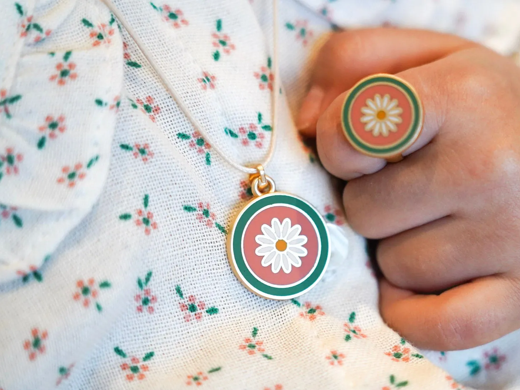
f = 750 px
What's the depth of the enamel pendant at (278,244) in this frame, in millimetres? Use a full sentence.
The enamel pendant at (278,244) is at a depth of 125 millimetres.

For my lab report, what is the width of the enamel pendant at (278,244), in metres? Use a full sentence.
Side to side, the width of the enamel pendant at (278,244) is about 0.017 metres.

